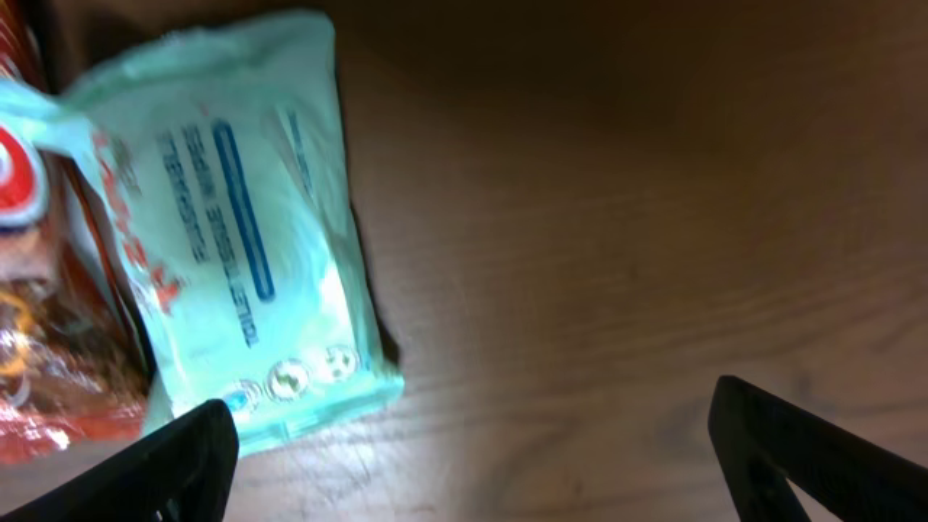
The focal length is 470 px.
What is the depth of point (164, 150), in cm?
10.9
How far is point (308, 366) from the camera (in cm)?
14.3
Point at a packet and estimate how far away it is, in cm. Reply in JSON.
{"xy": [195, 125], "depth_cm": 11.3}
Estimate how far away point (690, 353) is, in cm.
21.7
